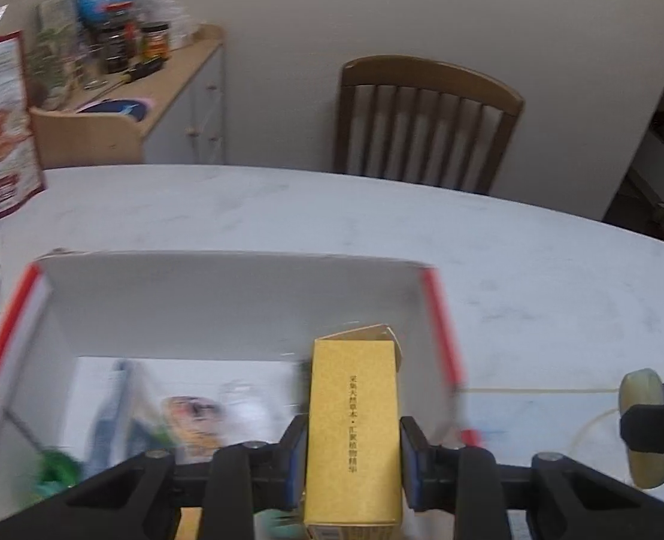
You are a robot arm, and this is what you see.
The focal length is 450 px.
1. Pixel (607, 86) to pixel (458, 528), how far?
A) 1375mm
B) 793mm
A
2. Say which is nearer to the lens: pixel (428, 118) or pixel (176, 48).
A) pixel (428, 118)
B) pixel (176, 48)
B
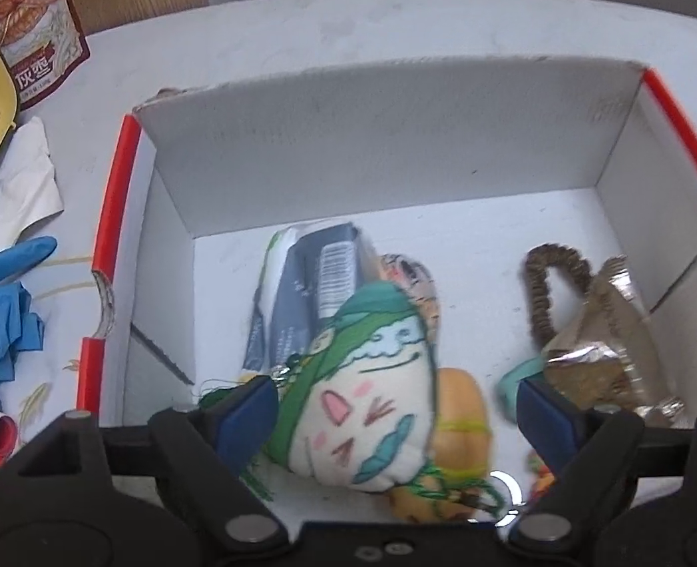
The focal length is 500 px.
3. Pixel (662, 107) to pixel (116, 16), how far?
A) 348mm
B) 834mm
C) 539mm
C
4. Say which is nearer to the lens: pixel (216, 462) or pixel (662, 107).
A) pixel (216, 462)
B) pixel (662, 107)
A
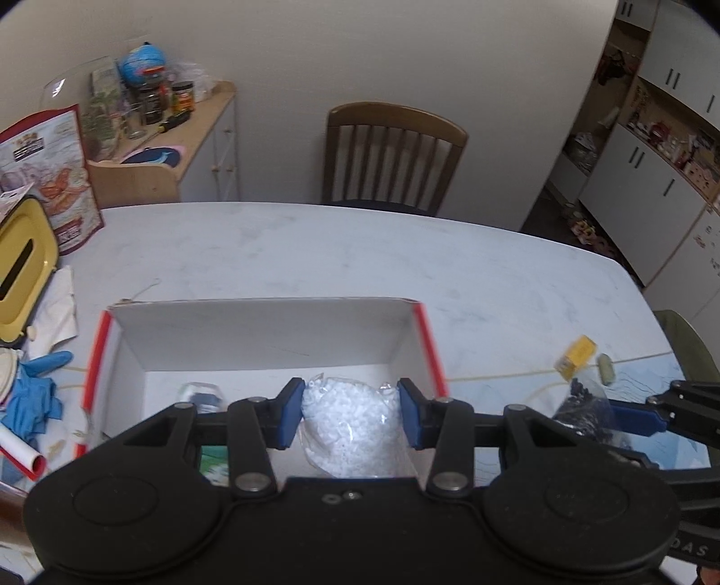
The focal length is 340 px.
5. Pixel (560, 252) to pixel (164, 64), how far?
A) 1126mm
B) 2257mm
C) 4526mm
A
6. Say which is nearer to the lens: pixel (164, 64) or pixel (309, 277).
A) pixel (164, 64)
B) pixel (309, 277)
B
